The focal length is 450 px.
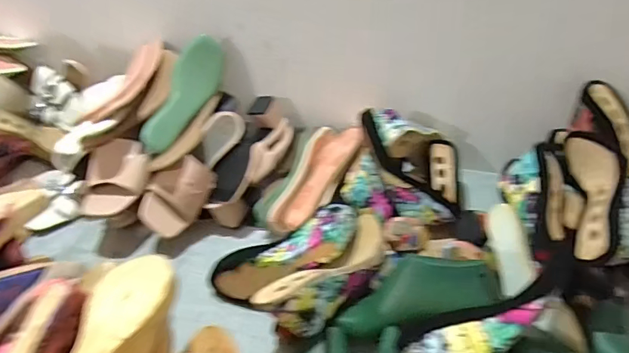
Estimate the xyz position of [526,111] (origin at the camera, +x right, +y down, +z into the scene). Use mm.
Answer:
(394, -122, 848)

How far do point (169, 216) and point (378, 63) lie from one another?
1.549ft

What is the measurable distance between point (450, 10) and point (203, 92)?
482mm

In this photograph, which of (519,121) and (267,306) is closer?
(267,306)

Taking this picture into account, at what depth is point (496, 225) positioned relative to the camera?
665 mm

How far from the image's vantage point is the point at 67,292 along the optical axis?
1.465 feet

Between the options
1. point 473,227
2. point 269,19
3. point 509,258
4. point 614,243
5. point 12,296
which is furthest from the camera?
point 269,19

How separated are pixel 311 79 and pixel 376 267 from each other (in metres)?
0.402

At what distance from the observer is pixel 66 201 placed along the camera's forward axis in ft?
2.764

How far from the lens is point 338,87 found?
879mm

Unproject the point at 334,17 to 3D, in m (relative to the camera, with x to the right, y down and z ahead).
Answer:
(0.037, -0.291, 0.832)

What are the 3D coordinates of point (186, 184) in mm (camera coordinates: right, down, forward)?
(-209, 13, 742)

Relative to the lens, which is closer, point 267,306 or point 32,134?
point 267,306

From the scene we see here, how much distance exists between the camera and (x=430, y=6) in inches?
33.44

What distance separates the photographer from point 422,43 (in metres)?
0.872

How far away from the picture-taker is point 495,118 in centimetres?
86.8

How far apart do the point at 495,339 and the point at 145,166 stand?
57.4 centimetres

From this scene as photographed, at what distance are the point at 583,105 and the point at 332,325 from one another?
51.9cm

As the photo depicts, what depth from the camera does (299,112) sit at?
0.892 meters

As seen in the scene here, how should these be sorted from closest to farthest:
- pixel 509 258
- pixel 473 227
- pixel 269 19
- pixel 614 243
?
pixel 614 243 < pixel 509 258 < pixel 473 227 < pixel 269 19

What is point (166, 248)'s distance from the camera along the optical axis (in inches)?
31.33

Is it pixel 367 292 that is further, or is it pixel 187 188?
pixel 187 188

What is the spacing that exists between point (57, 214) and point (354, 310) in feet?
1.878
